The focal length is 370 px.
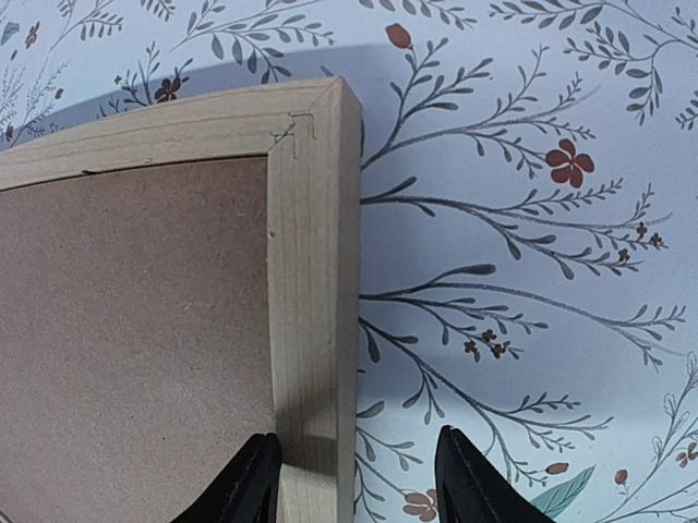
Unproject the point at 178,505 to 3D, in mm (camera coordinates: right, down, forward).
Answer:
(-77, 109, 128)

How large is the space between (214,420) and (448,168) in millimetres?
111

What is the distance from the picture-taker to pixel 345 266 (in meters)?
0.094

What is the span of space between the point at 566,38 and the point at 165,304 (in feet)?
0.503

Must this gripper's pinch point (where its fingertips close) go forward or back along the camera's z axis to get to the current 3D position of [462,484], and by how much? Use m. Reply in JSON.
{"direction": "back", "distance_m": 0.022}

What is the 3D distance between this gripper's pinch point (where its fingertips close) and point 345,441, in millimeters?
9

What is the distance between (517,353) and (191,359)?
4.07 inches

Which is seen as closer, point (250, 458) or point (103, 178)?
point (250, 458)

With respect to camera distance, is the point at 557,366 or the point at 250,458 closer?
the point at 250,458

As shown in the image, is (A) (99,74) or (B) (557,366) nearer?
(B) (557,366)

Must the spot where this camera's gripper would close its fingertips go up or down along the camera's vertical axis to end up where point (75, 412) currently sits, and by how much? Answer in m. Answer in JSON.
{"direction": "down", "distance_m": 0.021}

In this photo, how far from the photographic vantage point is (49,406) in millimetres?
142

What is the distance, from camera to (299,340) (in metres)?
0.091

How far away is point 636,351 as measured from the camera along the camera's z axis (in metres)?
0.094

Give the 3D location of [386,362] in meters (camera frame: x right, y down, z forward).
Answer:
(0.011, 0.032, 0.112)

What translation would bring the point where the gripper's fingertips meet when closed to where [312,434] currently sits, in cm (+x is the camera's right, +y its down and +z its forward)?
(-1.2, -0.5, 0.0)

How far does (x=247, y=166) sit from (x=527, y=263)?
8.4 centimetres

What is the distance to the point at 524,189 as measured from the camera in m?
0.097

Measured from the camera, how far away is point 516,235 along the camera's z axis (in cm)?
9.9

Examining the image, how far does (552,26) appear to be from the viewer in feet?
0.288

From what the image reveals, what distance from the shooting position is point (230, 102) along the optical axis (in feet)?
0.275

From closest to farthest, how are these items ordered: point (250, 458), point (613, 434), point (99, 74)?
1. point (250, 458)
2. point (613, 434)
3. point (99, 74)

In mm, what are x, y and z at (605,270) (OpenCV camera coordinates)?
(77, 3, 94)

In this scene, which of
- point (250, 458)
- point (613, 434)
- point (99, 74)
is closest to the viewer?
point (250, 458)

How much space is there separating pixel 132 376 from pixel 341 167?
109 mm

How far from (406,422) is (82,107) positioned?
0.187 meters

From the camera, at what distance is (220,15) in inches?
4.33
